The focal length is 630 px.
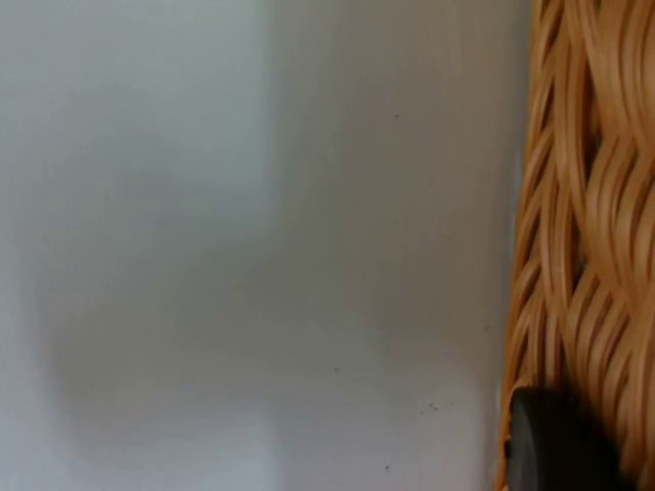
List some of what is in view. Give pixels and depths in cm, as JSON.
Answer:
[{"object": "weave", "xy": [573, 256], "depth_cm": 11.6}]

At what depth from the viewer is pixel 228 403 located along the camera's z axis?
0.122 meters

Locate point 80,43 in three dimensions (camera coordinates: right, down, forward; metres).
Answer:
(-0.039, -0.033, 0.098)

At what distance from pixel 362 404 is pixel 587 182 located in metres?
0.064

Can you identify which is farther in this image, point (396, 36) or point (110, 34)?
point (396, 36)

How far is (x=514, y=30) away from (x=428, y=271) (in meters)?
0.052

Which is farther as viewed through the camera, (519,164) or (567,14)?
(519,164)

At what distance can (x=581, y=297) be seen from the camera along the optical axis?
11.2 cm

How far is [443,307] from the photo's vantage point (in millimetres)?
139

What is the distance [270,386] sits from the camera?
125 millimetres

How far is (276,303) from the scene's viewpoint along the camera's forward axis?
12.2cm

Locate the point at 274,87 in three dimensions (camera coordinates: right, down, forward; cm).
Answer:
(-1.0, -3.0, 11.2)

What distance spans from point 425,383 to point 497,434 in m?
0.027

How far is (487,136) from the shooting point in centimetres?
13.3

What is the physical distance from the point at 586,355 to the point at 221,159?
7.2 cm

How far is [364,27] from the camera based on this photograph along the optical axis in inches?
4.59

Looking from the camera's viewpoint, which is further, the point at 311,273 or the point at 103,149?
the point at 311,273

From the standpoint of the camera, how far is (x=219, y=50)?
0.350 ft
